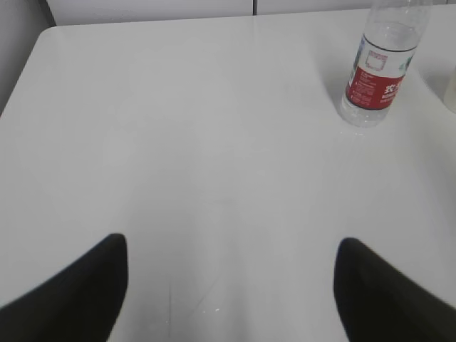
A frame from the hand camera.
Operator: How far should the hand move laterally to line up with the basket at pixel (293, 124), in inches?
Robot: basket not found
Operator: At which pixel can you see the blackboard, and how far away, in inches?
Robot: blackboard not visible
Operator: Point to the bottle.
Robot: (379, 75)
